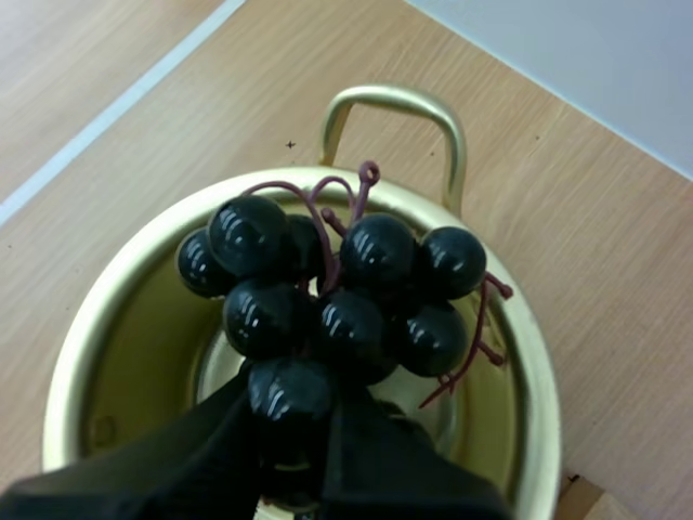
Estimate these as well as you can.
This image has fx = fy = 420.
**What depth would a depth sensor at the camera report for the spot at (x=450, y=46) in cm? A rough figure will do. Say it as you would aloud.**
twenty-five centimetres

**What depth would a depth sensor at the camera report for the gold pot located at (x=539, y=374) in cm? A rough figure will do. Say it as you would aloud.**
twelve centimetres

**What depth would a depth sensor at the camera report for the wooden table located at (x=606, y=237) in cm? A rough figure will do. Say it as you would aloud.**
twenty-one centimetres

**What depth would a depth sensor at the camera report for the open pot located at (x=104, y=358) in cm? A rough figure will do. Say it as you would aloud.**
fifteen centimetres

**What depth would a depth sensor at the camera report for the spot at (x=130, y=230) in cm? A rough figure will do. Say it as you would aloud.**
twenty-four centimetres

**What depth would a depth sensor at the camera report for the spot at (x=235, y=60) in cm? A rough figure will do. Say it as you would aloud.**
twenty-six centimetres

**Along the viewing direction, how far away is the spot at (x=80, y=187) in cm? A rough figure will do. Say it as you would aloud.**
twenty-five centimetres

**How far does the looped handle located at (x=394, y=103) lie from the point of view of this shot in cm? A rough figure will do. Say it as you would aloud.**
fourteen centimetres

